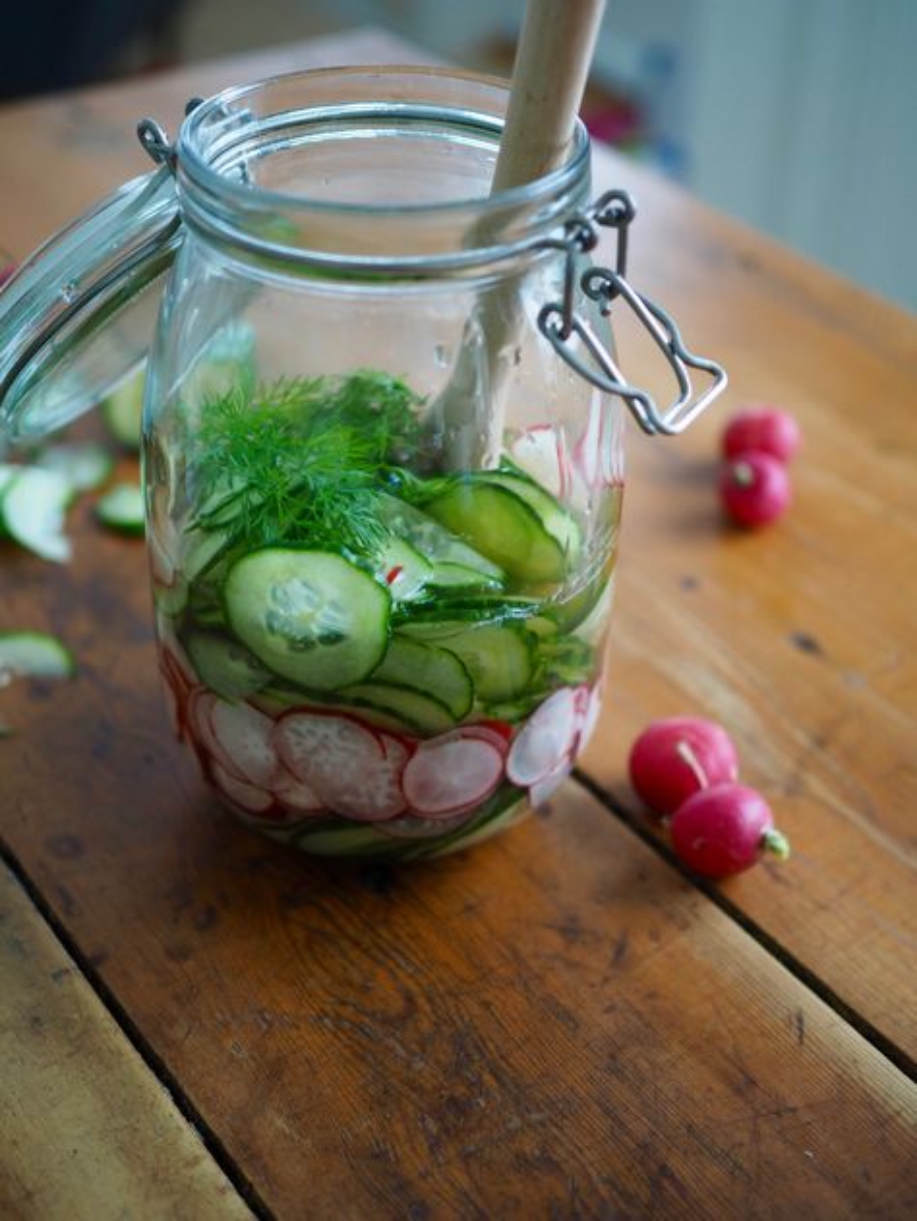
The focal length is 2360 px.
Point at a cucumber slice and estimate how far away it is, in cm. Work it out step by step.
Pixel: (308, 616)
Opposite edges: (227, 577), (384, 651)
Size in pixels = √((384 − 227)² + (651 − 577)²) = 174 px
Real size ≈ 3.9 cm
Distance from the camera = focal length × real size ÷ size in pixels = 2360 × 3.9 ÷ 174 = 52.9 cm
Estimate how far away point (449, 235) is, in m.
0.50
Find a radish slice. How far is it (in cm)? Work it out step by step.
Pixel: (345, 763)
Opposite edges: (279, 720), (405, 804)
Size in pixels = √((405 − 279)² + (804 − 720)²) = 151 px
Real size ≈ 3.5 cm
Distance from the camera = focal length × real size ÷ size in pixels = 2360 × 3.5 ÷ 151 = 54.7 cm
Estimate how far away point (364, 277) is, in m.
0.51
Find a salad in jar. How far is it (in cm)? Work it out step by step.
Pixel: (376, 614)
Opposite edges: (202, 405), (534, 804)
Size in pixels = √((534 − 202)² + (804 − 405)²) = 519 px
Real size ≈ 12.0 cm
Distance from the camera = focal length × real size ÷ size in pixels = 2360 × 12.0 ÷ 519 = 54.6 cm
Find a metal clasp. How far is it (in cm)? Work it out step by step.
Pixel: (645, 312)
Opposite edges: (569, 223), (678, 432)
Size in pixels = √((678 − 569)² + (432 − 223)²) = 236 px
Real size ≈ 5.2 cm
Distance from the camera = focal length × real size ÷ size in pixels = 2360 × 5.2 ÷ 236 = 52.0 cm
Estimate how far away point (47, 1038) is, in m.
0.55
